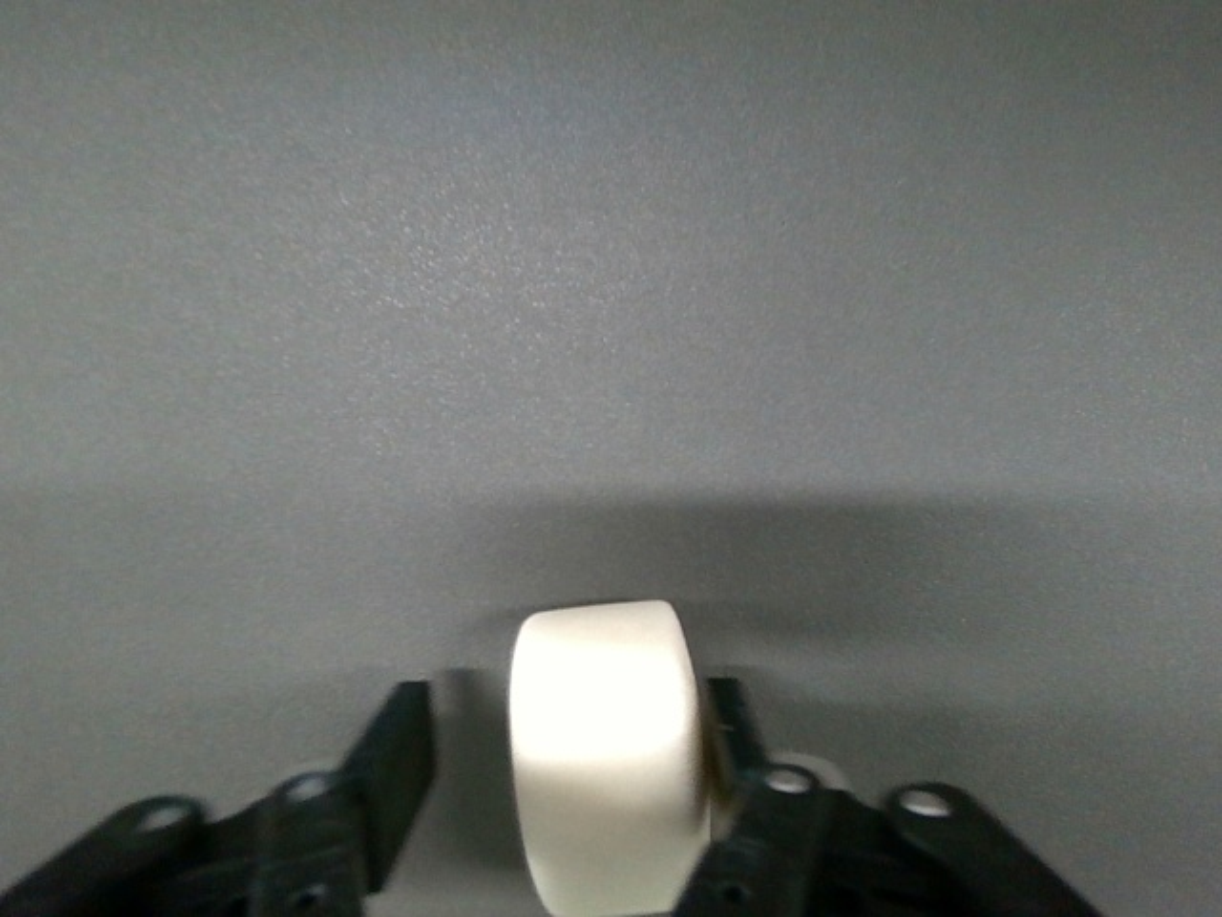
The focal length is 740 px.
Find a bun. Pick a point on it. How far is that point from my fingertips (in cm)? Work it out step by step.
Where the fingertips would meet: pixel (570, 746), depth ≈ 16.4 cm
Bun: pixel (598, 749), depth ≈ 13.2 cm
Forward = object depth - fingertip depth = 13.2 - 16.4 = -3.2 cm
Right of the fingertips ≈ 0.7 cm
Down from the fingertips ≈ -1.2 cm
Straight-line distance = √(forward² + right² + down²) = √((-3.2)² + 0.7² + (-1.2)²) = 3.5 cm
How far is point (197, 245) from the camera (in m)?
0.16
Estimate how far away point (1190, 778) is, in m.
0.16
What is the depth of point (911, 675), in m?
0.16
